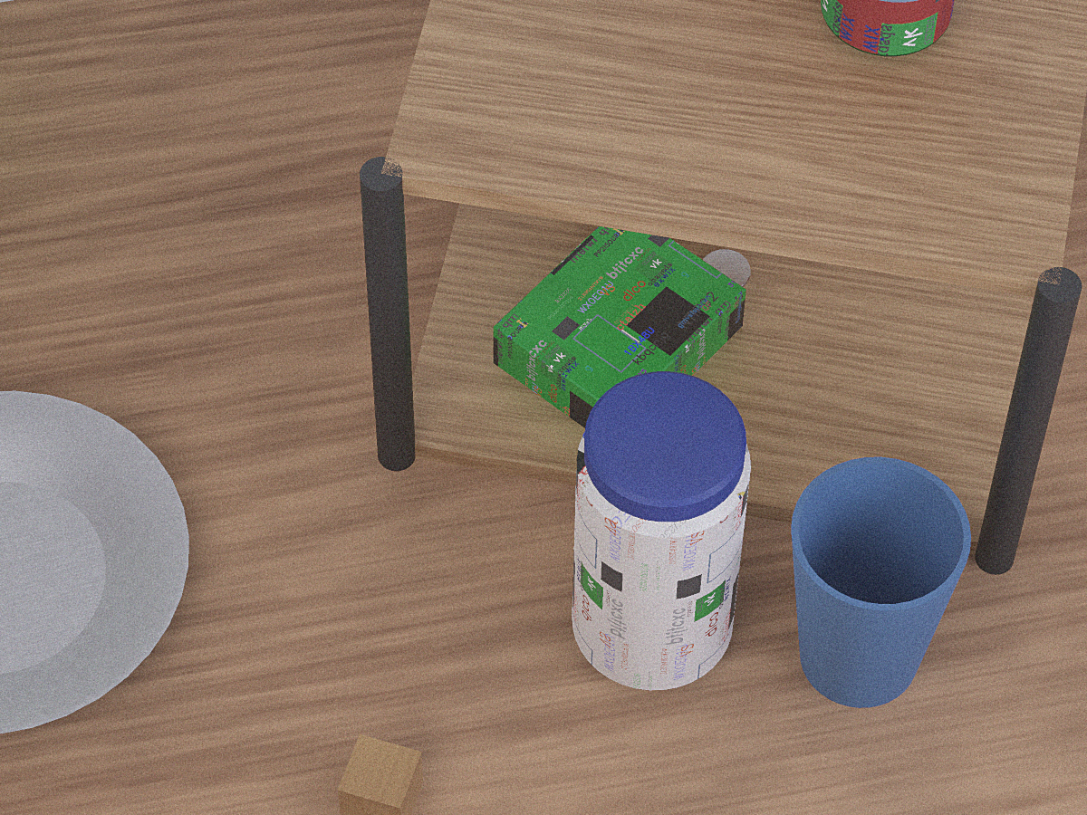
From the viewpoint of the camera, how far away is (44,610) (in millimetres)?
1398

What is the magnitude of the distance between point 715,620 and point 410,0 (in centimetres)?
39.9

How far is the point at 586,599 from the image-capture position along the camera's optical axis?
52.97 inches

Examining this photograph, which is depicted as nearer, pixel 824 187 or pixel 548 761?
pixel 824 187

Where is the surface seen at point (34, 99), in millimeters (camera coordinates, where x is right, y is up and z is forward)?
(-241, 146, 1556)

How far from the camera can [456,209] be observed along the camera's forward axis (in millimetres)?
1522

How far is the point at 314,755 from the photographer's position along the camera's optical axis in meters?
1.365

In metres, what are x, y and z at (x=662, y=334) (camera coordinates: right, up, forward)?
(0.052, 0.032, 1.434)

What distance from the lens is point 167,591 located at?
1387 mm

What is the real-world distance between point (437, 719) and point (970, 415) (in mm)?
276

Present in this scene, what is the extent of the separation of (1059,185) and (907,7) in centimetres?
9.1

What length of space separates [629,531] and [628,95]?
0.569 feet

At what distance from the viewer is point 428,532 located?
1426 millimetres

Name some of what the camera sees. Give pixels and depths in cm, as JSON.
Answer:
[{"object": "box", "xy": [616, 319], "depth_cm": 143.9}, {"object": "cube", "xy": [380, 779], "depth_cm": 133.0}]

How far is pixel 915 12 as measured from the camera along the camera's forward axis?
128.5 centimetres

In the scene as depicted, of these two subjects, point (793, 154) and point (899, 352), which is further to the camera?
point (899, 352)

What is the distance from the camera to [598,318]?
4.721ft

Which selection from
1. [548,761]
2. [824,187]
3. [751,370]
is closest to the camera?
[824,187]
